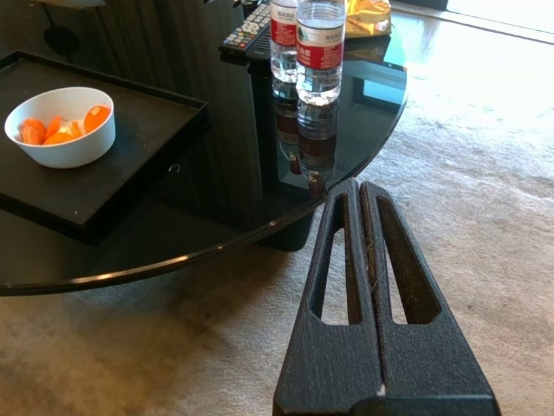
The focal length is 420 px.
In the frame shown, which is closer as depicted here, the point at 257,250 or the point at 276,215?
the point at 276,215

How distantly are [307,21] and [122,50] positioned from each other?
1.211 ft

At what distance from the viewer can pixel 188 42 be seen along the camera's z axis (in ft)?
2.49

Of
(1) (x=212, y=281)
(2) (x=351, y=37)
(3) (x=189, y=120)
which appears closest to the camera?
(3) (x=189, y=120)

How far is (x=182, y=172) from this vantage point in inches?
21.13

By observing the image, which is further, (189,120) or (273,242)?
(273,242)

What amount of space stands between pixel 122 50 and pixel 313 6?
15.11 inches

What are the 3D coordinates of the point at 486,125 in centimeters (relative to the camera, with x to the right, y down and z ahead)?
(64.7, -25.3, 122.7)

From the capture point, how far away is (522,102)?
1296 millimetres

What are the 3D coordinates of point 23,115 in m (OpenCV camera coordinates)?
(-0.311, -0.114, 0.562)

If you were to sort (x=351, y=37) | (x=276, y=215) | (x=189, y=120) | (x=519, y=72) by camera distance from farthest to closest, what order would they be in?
1. (x=519, y=72)
2. (x=351, y=37)
3. (x=189, y=120)
4. (x=276, y=215)

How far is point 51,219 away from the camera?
0.49m

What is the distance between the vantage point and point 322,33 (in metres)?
0.53

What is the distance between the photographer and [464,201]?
41.00 inches

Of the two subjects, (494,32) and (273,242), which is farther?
(494,32)

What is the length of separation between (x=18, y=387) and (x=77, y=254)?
523 millimetres

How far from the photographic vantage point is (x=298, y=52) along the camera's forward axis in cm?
57.1

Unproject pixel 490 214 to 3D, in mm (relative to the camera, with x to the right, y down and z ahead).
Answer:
(541, 18, 1007)

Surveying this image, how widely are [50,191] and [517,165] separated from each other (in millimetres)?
1112

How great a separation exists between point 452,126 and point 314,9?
86.9 cm

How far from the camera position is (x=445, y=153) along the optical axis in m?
1.16

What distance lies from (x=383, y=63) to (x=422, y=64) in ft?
2.92

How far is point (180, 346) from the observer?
2.754 ft
